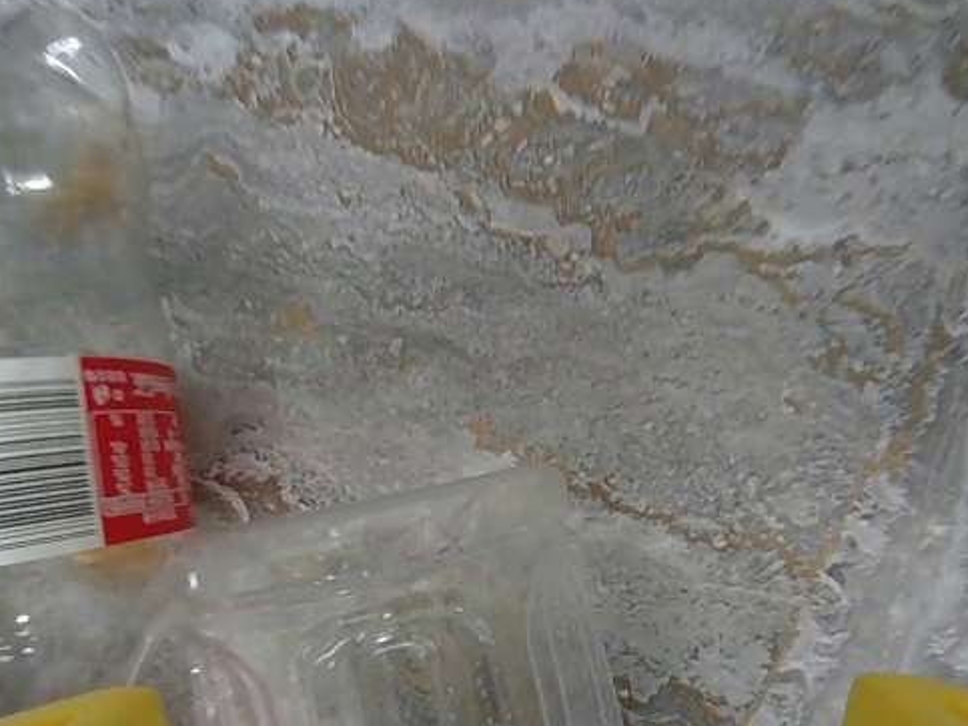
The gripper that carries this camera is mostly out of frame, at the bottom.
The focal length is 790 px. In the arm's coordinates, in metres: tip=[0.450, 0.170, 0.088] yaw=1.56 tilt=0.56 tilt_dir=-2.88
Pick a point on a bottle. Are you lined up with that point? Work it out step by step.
Bottle: at (21, 442)
Spot straight below the gripper: (559, 627)
Error right in the image ~ -0.074 m
Error up in the image ~ 0.036 m
Image right, in the arm's axes = (cos(yaw), sin(yaw)) = (cos(1.56), sin(1.56)) = (0.011, 1.000)
Image up, in the arm's axes = (-sin(yaw), cos(yaw)) = (-1.000, 0.011)
Move = error right * image right + error up * image up = -0.074 * (0.011, 1.000) + 0.036 * (-1.000, 0.011) = (-0.037, -0.074) m
Goal = tip + move = (0.450, 0.170) + (-0.037, -0.074) = (0.413, 0.096) m
Distance to move = sqrt((-0.037)**2 + (-0.074)**2) = 0.083 m
Lined up (within 0.02 m)? 0.083 >= 0.02, so no
